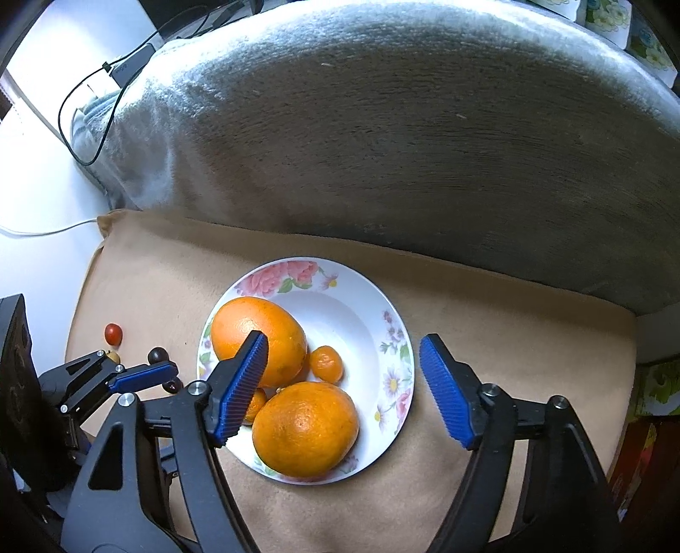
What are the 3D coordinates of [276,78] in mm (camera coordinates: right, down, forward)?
(-29, -83, 90)

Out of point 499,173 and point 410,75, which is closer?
point 410,75

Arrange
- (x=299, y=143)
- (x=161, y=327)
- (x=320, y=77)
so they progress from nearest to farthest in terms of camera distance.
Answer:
(x=320, y=77), (x=299, y=143), (x=161, y=327)

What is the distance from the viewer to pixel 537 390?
0.483 ft

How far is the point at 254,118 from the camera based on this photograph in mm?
113

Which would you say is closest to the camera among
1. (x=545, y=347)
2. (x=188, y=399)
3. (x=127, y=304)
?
(x=188, y=399)

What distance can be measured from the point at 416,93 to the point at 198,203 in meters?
0.20

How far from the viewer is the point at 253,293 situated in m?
0.22

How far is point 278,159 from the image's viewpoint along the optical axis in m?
0.14

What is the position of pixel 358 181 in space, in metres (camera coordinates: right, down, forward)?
(0.009, -0.050, 0.143)

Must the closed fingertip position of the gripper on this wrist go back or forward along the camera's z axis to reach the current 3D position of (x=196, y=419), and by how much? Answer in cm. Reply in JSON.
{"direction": "back", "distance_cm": 7.3}

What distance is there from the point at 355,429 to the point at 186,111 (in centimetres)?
21.4

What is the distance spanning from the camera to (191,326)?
0.25 metres

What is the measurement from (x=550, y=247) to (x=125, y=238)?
0.57 meters

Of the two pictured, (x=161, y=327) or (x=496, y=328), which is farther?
(x=161, y=327)

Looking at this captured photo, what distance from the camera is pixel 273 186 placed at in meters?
0.17

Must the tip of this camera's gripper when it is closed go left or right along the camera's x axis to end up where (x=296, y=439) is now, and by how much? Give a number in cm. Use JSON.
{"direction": "left", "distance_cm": 2.6}

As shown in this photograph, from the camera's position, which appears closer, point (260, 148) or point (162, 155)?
point (260, 148)

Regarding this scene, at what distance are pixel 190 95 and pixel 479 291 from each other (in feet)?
0.78

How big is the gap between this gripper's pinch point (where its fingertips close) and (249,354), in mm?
52

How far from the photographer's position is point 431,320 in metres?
0.19

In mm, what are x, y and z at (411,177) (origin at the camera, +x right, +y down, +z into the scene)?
(36, -47, 126)

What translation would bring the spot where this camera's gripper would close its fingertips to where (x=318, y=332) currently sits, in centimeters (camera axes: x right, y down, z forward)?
(-2.1, 1.5, 7.8)

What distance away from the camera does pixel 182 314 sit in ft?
0.84

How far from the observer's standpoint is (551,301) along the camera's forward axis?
163 mm

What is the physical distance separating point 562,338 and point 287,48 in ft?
0.86

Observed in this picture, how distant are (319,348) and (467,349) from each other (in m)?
0.11
